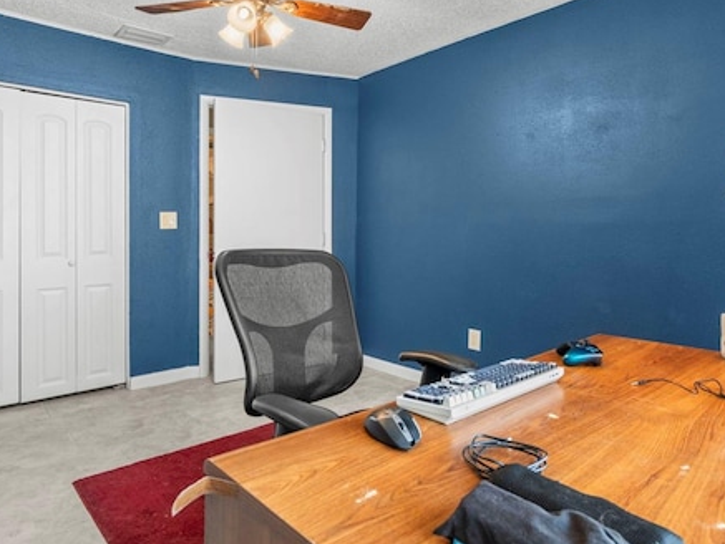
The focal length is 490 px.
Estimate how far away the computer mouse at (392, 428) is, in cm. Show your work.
Opposite edges: (367, 415), (420, 439)
Actual size ≈ 11.6 cm
Size in the image = √((420 − 367)² + (439 − 415)²) = 58 px
Depth = focal length × actual size / size in the image = 490 × 11.6 / 58 = 98.0 cm
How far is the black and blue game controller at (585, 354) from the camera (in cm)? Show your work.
Opposite edges: (562, 357), (603, 356)
Actual size ≈ 13.2 cm
Size in the image = √((603 − 562)² + (357 − 356)²) = 41 px
Depth = focal length × actual size / size in the image = 490 × 13.2 / 41 = 157.8 cm
